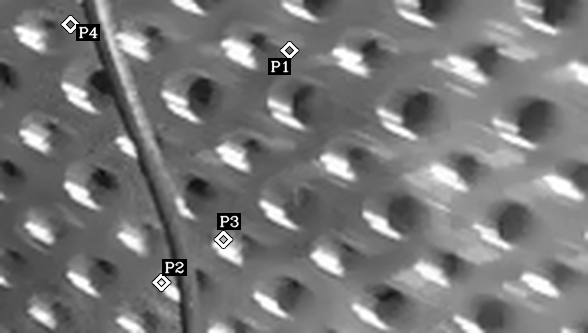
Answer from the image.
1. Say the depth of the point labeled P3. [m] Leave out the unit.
0.196
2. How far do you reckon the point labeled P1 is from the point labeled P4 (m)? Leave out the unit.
0.041
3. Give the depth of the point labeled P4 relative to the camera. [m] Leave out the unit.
0.184
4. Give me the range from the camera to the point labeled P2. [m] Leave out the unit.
0.200
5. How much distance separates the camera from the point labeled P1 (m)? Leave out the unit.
0.181
